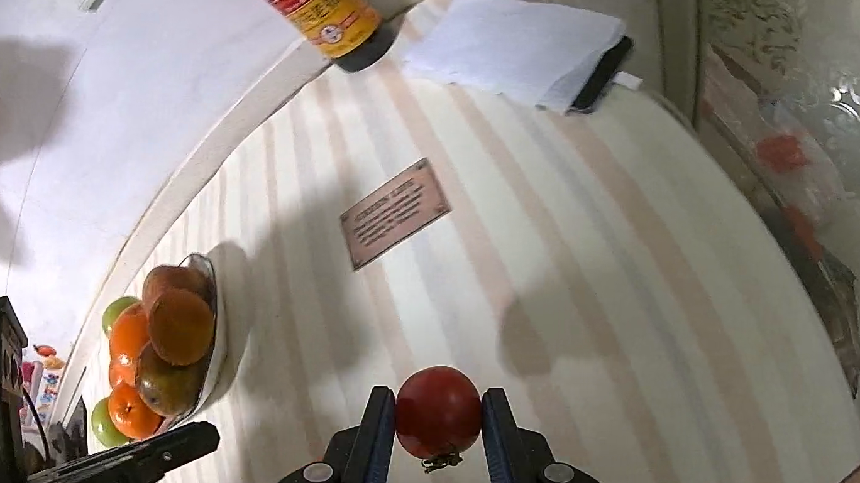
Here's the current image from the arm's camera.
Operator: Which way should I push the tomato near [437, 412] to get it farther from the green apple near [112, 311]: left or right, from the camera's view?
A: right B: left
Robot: A
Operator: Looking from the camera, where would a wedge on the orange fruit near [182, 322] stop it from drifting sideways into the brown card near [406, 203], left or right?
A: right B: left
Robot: A
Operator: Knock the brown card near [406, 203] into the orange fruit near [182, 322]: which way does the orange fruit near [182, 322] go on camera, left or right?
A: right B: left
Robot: B
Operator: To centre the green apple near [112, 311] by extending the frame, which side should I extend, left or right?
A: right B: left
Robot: B
